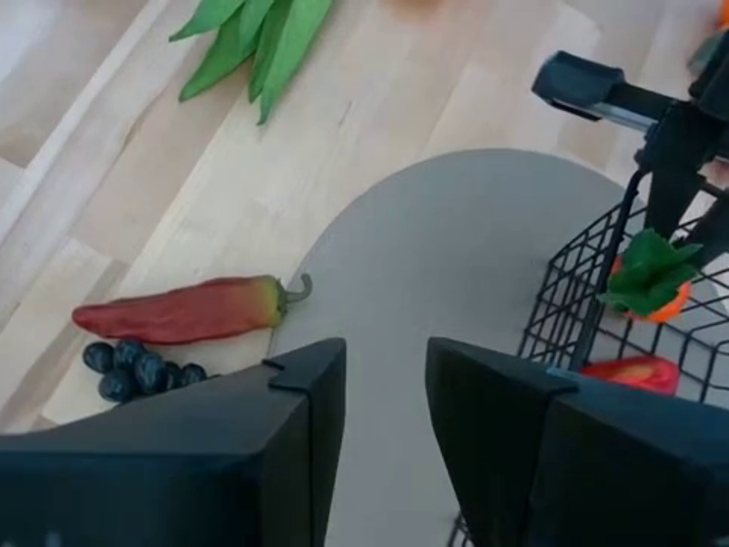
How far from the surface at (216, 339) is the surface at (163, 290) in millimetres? around 48 mm
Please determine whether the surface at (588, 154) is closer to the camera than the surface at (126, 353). nope
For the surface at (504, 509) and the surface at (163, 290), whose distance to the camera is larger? the surface at (163, 290)
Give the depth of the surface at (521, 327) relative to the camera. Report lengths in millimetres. around 374 mm
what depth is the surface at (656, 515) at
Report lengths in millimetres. around 47 mm
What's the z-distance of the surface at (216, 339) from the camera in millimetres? around 322 mm
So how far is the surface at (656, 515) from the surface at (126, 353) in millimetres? around 283 mm
